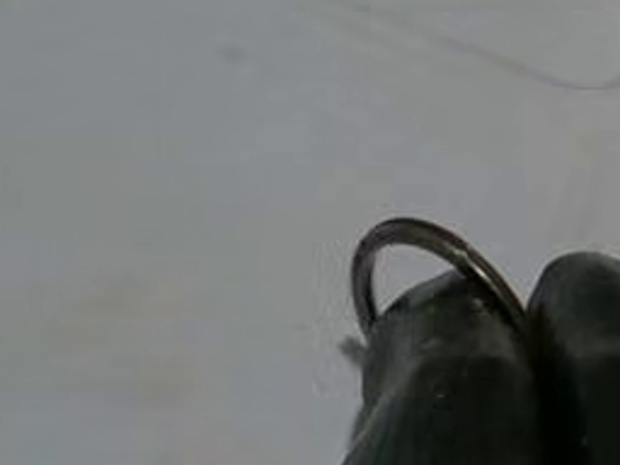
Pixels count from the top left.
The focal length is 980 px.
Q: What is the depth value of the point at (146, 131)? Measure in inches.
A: 5.6 in.
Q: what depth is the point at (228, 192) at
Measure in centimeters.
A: 13.2 cm.
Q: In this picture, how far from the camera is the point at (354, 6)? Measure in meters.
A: 0.155 m.
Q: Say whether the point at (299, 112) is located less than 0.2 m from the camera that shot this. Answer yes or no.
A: Yes.
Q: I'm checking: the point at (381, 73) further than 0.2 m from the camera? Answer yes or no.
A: No.
